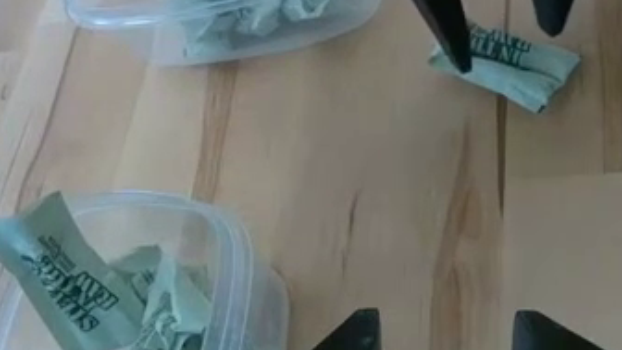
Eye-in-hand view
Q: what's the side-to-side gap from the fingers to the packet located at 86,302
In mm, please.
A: 106 mm to the left.
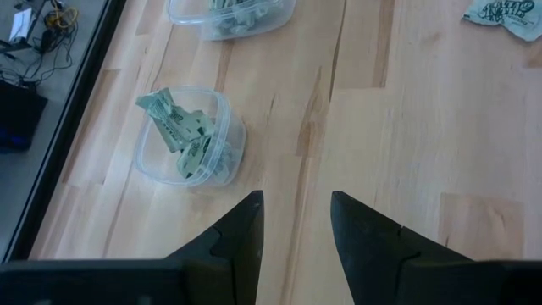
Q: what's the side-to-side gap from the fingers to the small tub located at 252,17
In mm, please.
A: 33 mm to the left.
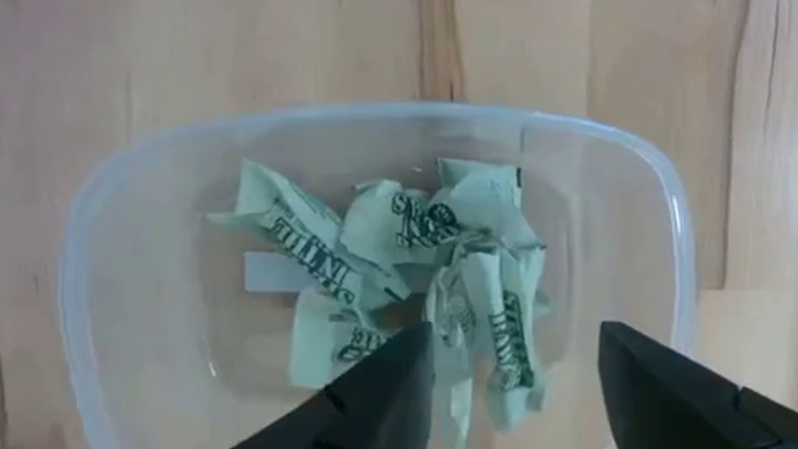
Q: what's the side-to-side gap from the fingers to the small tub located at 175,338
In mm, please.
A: 100 mm to the left.
